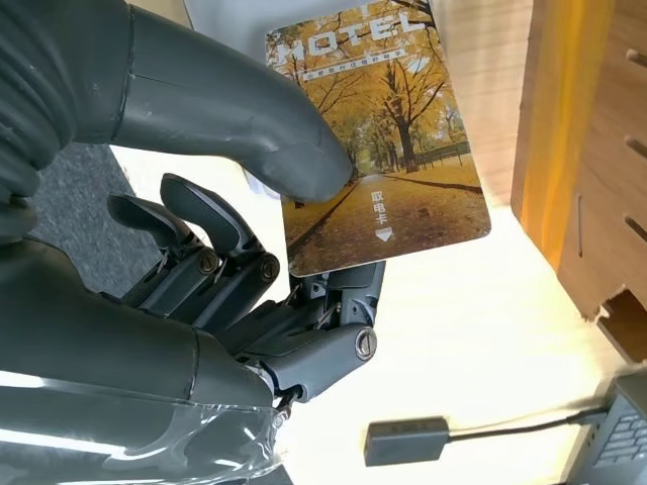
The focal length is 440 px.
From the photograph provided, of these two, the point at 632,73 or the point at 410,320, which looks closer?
the point at 632,73

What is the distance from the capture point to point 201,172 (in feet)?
0.79

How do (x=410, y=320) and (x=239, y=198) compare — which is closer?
(x=239, y=198)

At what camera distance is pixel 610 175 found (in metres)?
0.15

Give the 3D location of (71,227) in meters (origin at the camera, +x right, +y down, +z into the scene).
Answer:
(-0.598, -0.035, 1.046)

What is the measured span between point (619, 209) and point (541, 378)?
26.0 centimetres

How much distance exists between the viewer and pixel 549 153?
197 mm

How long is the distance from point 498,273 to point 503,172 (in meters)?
0.08

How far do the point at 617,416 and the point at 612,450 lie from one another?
7.3 centimetres

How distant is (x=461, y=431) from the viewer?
0.39 m

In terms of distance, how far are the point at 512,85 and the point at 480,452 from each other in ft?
1.16

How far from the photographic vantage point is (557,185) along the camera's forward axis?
7.58 inches

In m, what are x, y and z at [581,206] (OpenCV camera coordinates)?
(0.105, -0.015, 0.174)

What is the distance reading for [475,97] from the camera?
0.22 meters

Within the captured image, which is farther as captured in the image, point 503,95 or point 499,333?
point 499,333

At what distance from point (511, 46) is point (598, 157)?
0.08 meters

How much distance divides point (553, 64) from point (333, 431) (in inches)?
12.73

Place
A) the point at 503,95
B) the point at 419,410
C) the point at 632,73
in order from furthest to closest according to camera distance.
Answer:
the point at 419,410, the point at 503,95, the point at 632,73

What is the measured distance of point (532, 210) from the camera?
0.22 m

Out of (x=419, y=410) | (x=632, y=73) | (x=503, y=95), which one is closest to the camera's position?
(x=632, y=73)

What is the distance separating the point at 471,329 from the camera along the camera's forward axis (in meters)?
0.32

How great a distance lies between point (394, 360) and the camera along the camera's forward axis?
332 millimetres

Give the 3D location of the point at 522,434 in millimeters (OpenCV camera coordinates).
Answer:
(192, 186, 410)
